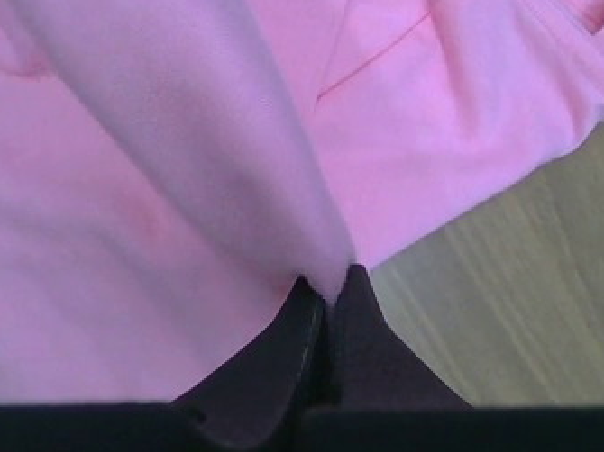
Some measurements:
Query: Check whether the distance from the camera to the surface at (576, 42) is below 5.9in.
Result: no
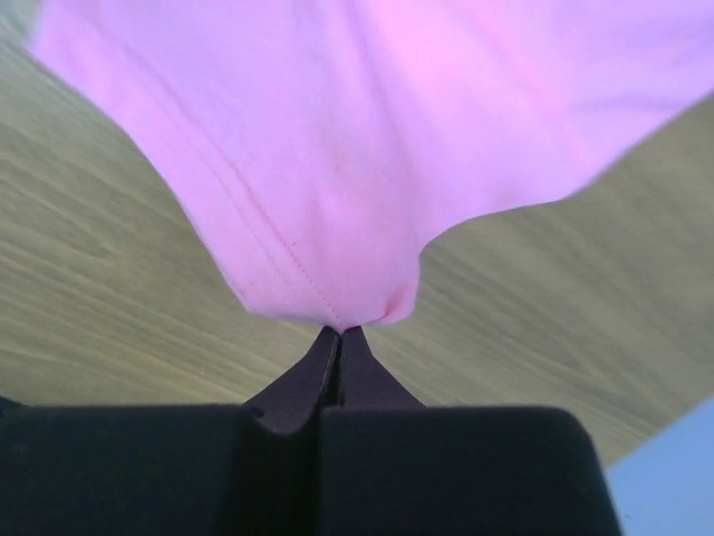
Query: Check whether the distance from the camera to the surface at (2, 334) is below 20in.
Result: yes
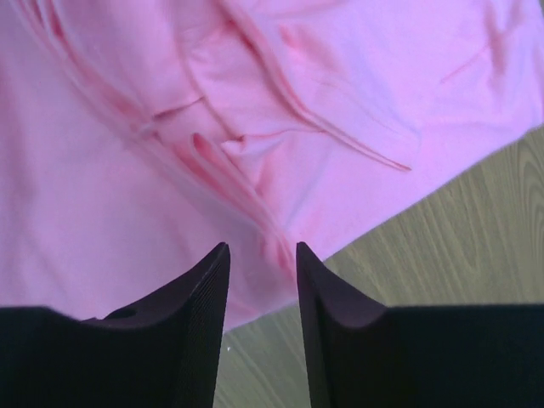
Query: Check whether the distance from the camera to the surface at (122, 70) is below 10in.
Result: yes
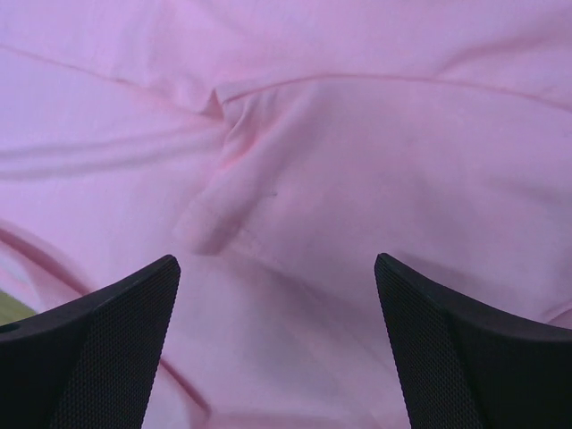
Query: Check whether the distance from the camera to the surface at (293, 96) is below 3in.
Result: no
